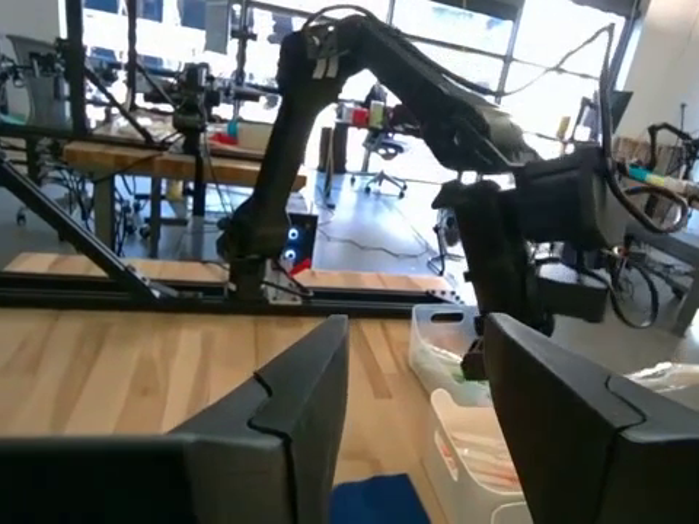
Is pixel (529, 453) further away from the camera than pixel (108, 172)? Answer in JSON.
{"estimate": false}
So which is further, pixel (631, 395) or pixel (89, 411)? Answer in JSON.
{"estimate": "pixel (89, 411)"}
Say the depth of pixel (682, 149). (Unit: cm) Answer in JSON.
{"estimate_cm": 340}
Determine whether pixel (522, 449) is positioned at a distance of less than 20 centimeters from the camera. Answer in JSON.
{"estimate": true}
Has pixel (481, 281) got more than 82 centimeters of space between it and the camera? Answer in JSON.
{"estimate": false}
